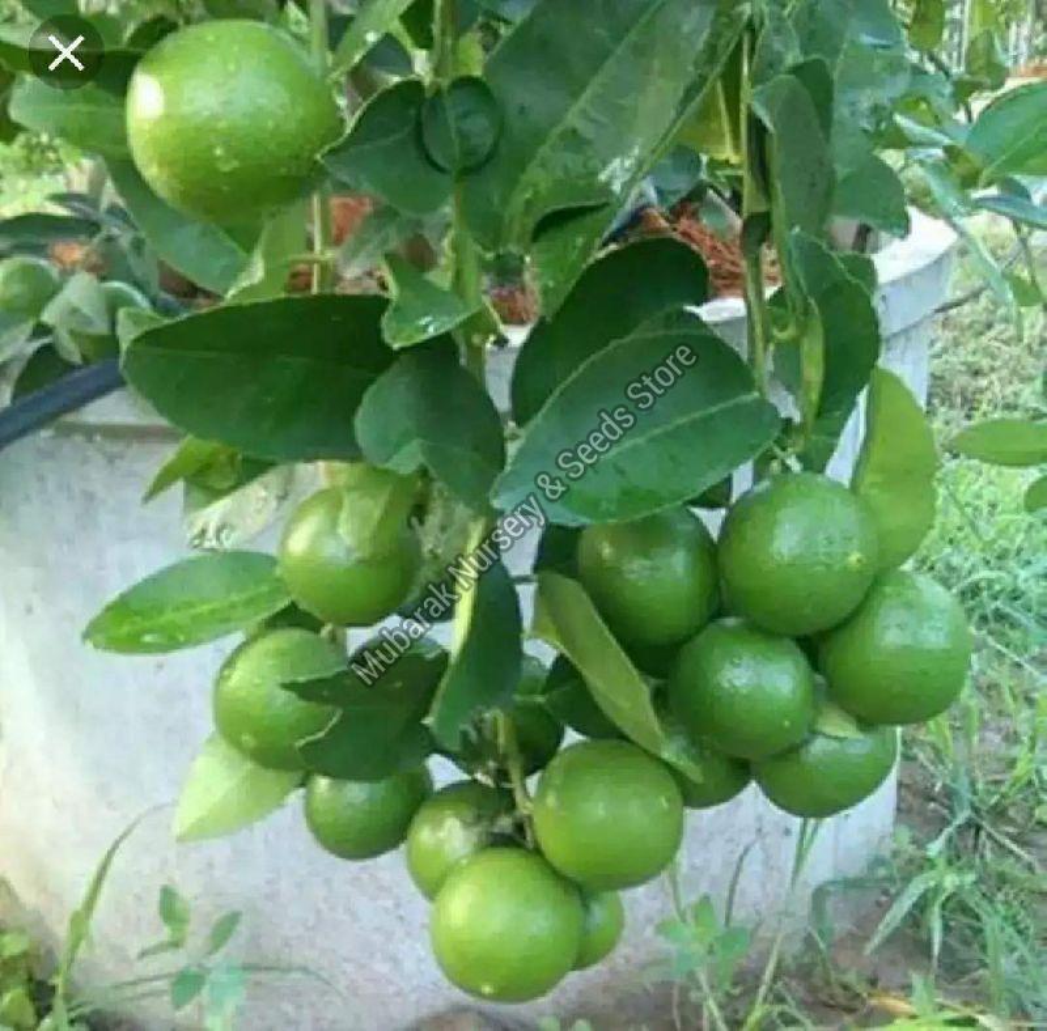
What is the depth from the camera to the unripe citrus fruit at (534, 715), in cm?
55.0
